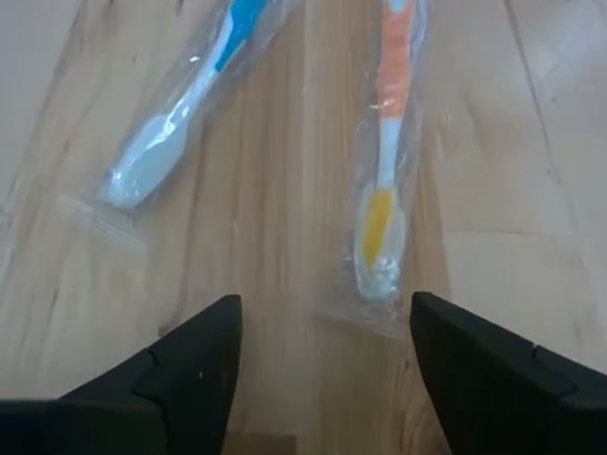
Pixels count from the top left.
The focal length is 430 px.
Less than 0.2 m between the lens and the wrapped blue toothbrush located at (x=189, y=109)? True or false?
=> True
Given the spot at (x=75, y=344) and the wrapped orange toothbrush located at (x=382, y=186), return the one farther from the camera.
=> The wrapped orange toothbrush located at (x=382, y=186)
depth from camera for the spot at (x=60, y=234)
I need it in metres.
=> 0.120 m
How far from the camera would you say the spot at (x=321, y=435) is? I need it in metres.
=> 0.104 m
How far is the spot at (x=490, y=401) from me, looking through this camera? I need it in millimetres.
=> 73 mm
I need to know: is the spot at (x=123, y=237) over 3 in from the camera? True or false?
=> True
